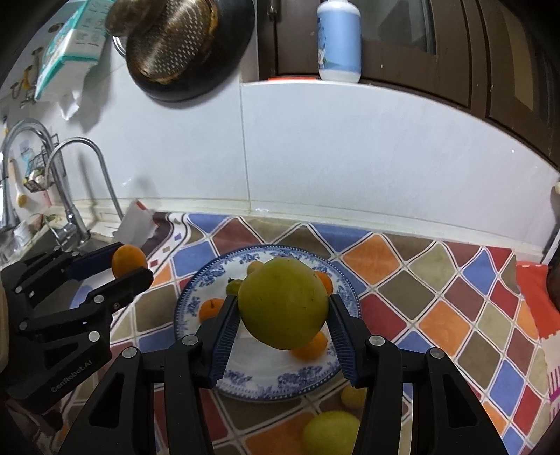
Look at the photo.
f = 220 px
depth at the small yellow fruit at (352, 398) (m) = 0.145
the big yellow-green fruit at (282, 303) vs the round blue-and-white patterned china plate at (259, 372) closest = big yellow-green fruit
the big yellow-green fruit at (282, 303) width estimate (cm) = 4.4
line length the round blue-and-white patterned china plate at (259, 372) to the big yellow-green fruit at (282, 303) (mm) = 135
